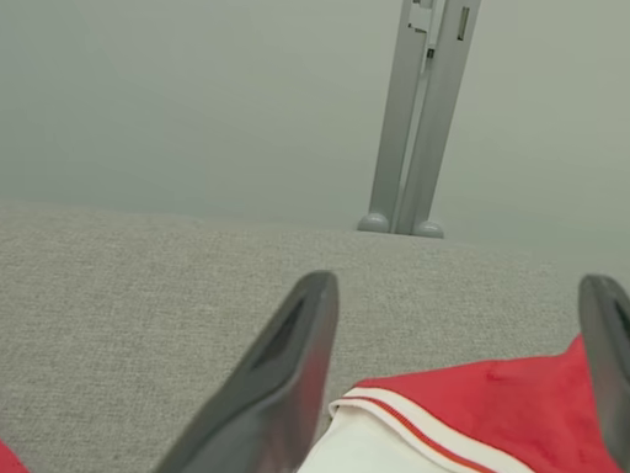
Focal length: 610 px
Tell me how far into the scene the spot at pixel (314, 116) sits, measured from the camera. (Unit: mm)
707 millimeters

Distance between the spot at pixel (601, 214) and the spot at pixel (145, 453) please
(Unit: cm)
69.0 centimeters

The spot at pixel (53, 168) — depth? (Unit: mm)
737 millimeters

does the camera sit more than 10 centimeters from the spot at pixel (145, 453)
yes

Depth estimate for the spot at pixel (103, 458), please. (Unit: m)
0.243 meters

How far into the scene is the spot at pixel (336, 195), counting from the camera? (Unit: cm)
75.2 centimeters

